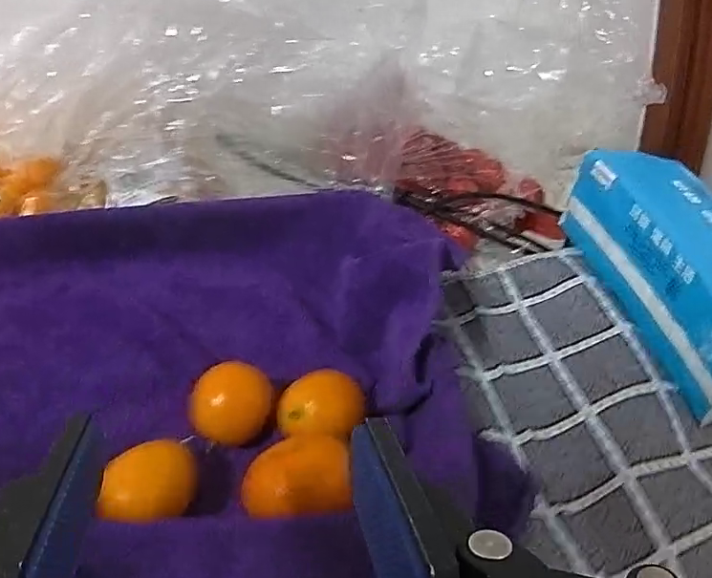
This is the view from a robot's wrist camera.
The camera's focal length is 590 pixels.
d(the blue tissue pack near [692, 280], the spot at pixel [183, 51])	0.30 metres.
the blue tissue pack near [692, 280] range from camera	0.25 metres.
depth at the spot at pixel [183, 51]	0.31 metres.
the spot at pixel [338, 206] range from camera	0.33 metres.
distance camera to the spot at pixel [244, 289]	0.31 metres.
